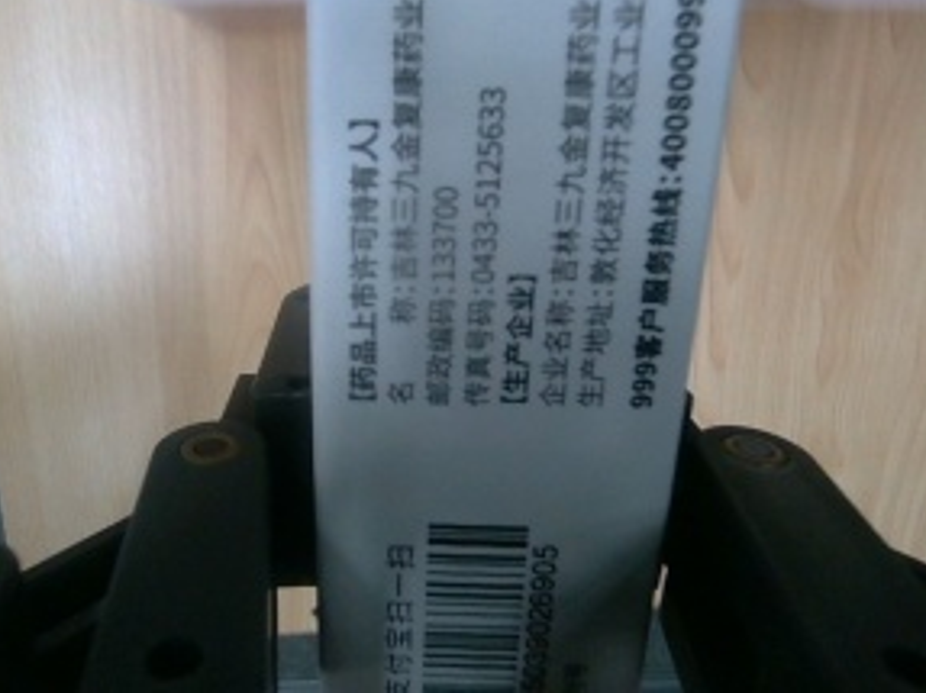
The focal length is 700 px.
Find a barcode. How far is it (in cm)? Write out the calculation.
Location: (479, 556)
Edges: (428, 607), (525, 610)
Apparent size = sqrt((525 - 428)^2 + (610 - 607)^2) = 97 px
Physical size: about 1.0 cm
Depth = focal length * physical size / apparent size = 700 * 1.0 / 97 = 7.2 cm
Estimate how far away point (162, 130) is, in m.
0.290
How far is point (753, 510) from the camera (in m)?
0.065
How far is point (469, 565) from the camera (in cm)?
7.3
